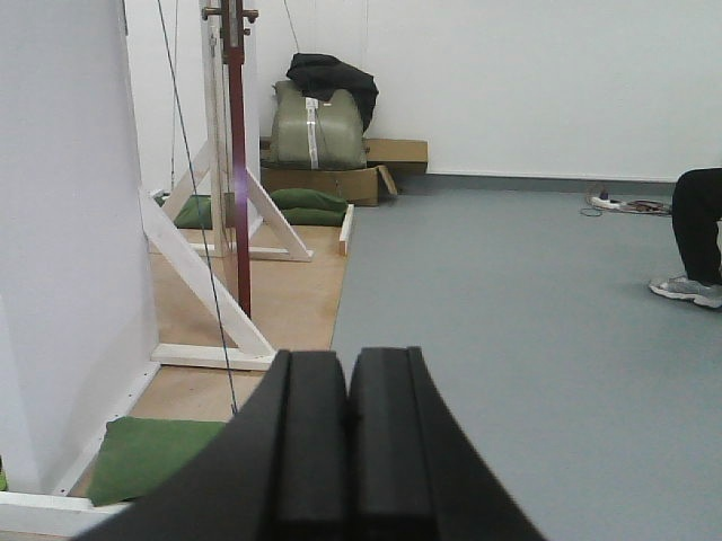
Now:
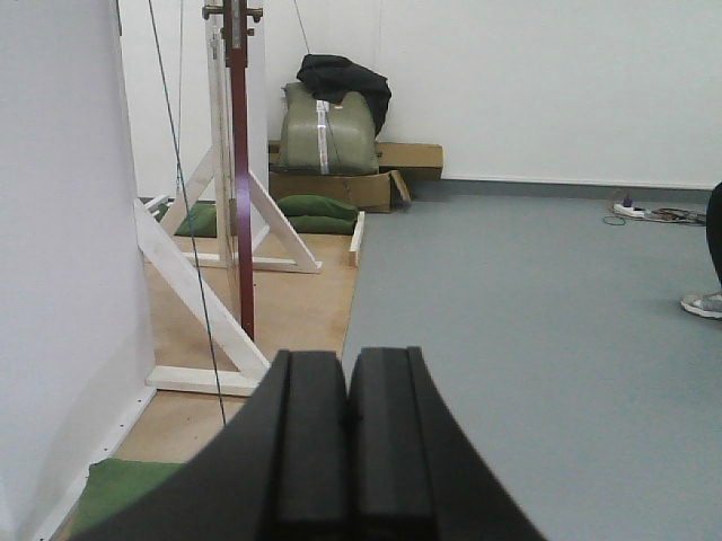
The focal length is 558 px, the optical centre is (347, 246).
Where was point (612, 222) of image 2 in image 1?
[588, 214]
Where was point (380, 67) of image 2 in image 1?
[367, 65]
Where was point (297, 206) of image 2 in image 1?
[288, 199]
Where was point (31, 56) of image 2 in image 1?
[52, 54]
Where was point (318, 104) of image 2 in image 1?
[308, 101]
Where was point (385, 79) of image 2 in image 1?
[372, 77]
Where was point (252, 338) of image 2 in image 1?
[249, 317]
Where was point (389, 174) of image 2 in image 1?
[377, 168]
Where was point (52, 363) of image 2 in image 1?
[71, 332]
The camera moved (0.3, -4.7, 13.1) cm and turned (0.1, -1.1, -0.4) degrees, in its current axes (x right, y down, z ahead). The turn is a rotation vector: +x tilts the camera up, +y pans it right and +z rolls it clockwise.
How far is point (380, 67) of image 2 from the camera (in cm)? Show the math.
Match in image 1: (367, 65)
Lens distortion: small
With the camera's turn undone = (367, 65) rotated by (-0.1, 1.1, 0.4) degrees = (379, 66)
Shift in x = 379 - 380 = -1 px, too small to triangulate
Depth by eye ≈ 367.0 cm
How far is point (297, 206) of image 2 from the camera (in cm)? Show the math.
Match in image 1: (288, 199)
Lens distortion: small
With the camera's turn undone = (288, 199) rotated by (-0.1, 1.1, 0.4) degrees = (299, 200)
Shift in y = 200 - 206 = -6 px, too small to triangulate
Depth by eye ≈ 299.8 cm
